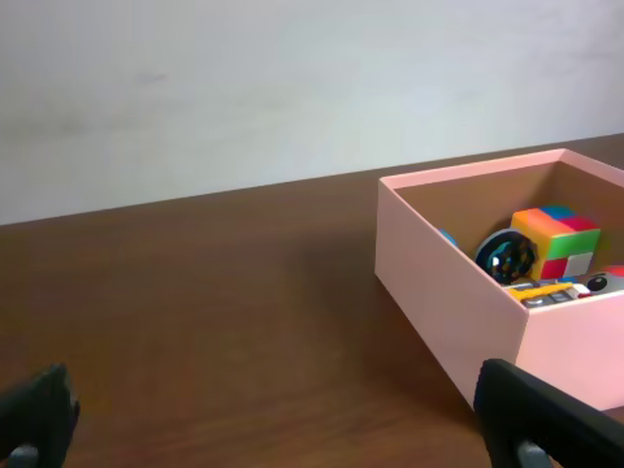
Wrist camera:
How far does the camera sit from point x=87, y=178 (cm)? Number only. 56.3
Who's closer to the camera, point x=100, y=320 or point x=612, y=345? point x=612, y=345
Which is nearer in depth, point x=585, y=109 or point x=230, y=341? point x=230, y=341
Give the 3D distance separating point x=4, y=271 and point x=585, y=109. (in cm) Number only. 87.4
Depth of point x=4, y=271 from the viewer (cm)? Number only. 45.5
What is the distance between the camera and point x=44, y=248 (cm)? Number only. 49.6
How far is point x=100, y=320 to point x=612, y=345 (cm)? Number only. 38.7
